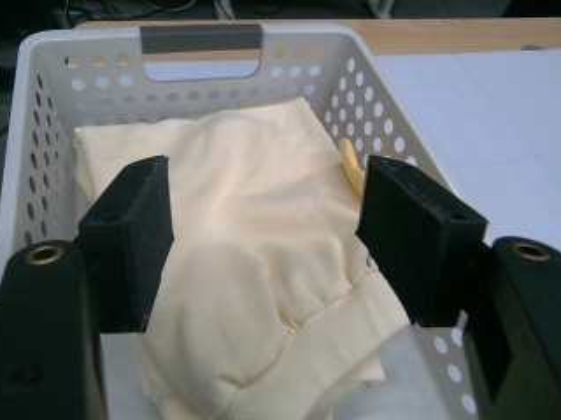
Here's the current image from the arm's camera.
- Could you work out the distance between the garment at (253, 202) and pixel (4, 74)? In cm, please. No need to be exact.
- 122 centimetres.
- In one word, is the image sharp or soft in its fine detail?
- Soft
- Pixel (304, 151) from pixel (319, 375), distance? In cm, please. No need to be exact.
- 14 centimetres.
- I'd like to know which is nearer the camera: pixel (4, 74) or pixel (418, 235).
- Pixel (418, 235).
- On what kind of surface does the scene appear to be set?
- A white tabletop
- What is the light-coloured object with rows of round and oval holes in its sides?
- It is a plastic laundry basket.
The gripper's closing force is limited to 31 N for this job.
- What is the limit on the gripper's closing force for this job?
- The gripper's closing force is limited to 31 N.
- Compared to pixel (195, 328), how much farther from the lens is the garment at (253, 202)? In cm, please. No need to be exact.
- 7 centimetres.
